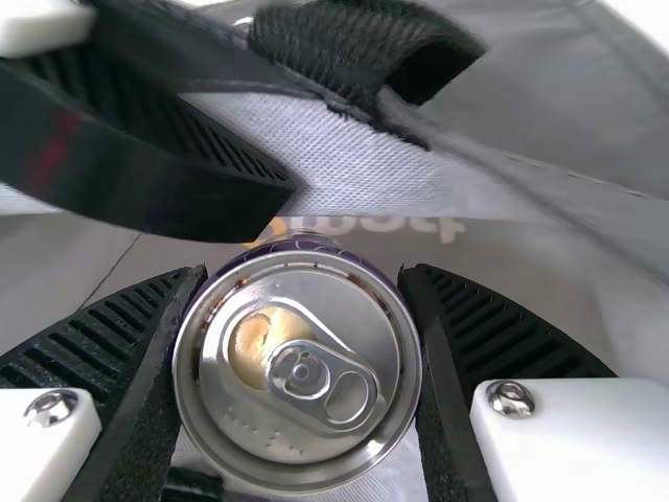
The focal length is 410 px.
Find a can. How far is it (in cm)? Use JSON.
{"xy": [246, 418], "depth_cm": 9.2}
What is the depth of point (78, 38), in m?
0.089
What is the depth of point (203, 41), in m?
0.101
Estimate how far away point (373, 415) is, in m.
0.093
